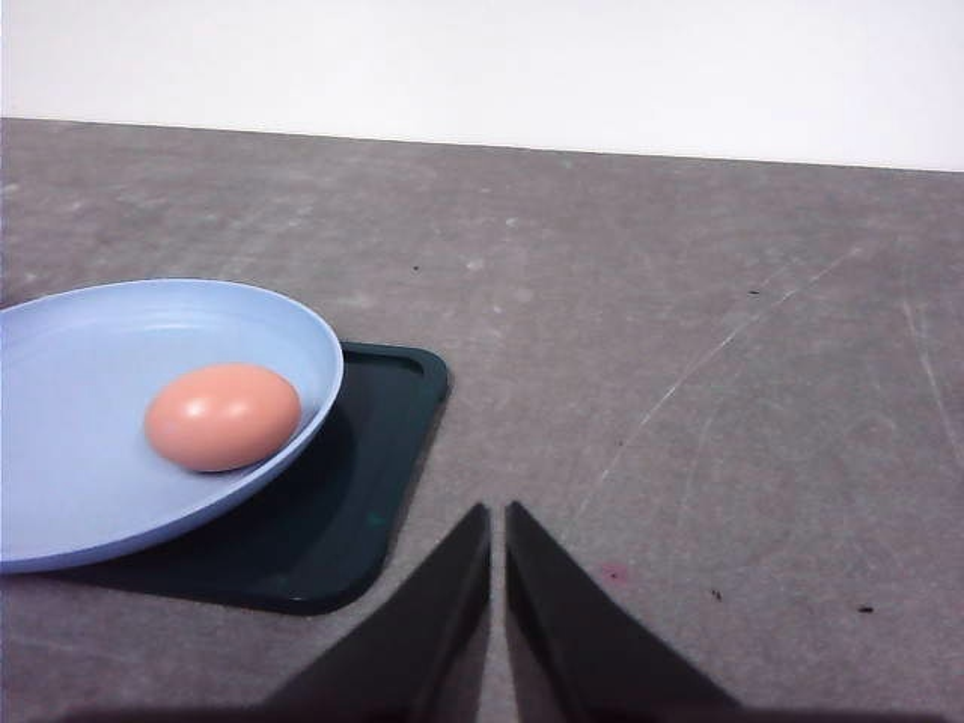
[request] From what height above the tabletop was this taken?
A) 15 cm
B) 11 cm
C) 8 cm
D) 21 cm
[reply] D
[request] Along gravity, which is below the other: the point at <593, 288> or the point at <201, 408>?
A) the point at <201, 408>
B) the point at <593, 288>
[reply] B
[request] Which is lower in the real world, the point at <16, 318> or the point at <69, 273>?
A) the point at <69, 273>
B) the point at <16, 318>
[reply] A
